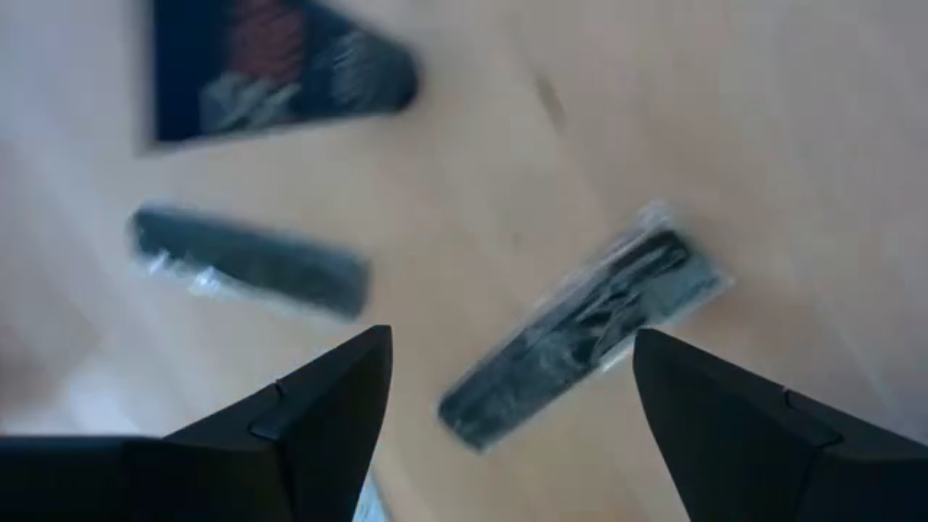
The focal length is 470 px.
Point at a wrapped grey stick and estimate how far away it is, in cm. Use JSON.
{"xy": [580, 341], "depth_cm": 18.1}
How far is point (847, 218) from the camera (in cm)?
14.6
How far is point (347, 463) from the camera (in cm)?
7.9
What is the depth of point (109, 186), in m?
0.226
